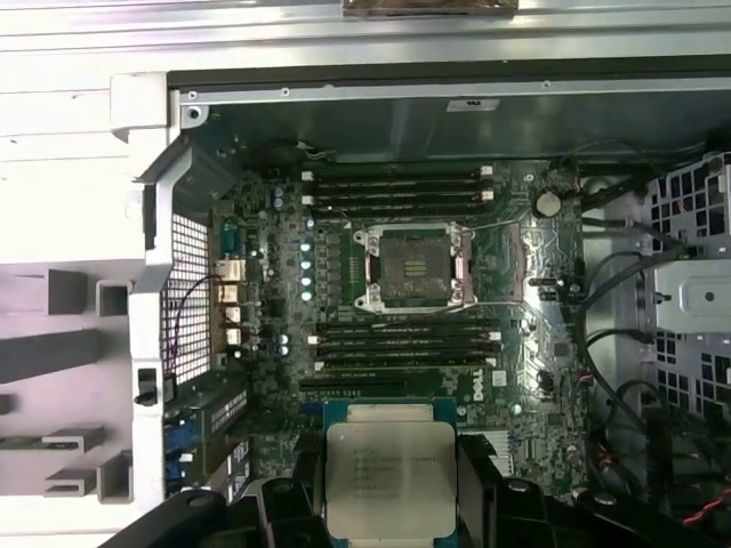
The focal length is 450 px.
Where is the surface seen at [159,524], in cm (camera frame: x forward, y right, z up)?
(9.1, -4.2, -5.0)

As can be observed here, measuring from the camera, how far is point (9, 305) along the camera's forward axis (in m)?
0.403

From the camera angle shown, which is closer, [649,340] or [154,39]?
[649,340]

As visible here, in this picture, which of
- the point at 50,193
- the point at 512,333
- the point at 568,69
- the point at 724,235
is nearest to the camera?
the point at 568,69

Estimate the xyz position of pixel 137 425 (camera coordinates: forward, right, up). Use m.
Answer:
(0.234, -0.119, -0.076)

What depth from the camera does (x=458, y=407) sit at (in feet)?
1.272

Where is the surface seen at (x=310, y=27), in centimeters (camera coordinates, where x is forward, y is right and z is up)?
(41.4, -5.1, 23.2)

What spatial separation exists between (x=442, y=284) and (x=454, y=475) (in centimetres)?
24.6

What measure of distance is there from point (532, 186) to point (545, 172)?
16mm

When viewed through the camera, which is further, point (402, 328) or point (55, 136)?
point (55, 136)

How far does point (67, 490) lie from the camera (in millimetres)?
377

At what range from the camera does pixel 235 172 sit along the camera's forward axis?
33.7 cm

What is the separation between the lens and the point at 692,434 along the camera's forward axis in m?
0.292

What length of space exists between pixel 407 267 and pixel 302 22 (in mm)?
248

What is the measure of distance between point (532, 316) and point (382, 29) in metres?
0.293

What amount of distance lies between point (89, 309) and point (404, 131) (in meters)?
0.318

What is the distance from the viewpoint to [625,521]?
93 millimetres

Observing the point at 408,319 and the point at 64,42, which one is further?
the point at 64,42

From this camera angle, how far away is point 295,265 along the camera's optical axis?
387mm

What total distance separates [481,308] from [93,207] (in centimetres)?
36.1

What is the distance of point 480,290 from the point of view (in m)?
0.383

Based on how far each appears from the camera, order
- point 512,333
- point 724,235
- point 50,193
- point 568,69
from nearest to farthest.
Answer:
point 568,69 → point 724,235 → point 512,333 → point 50,193

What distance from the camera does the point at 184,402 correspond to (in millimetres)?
286
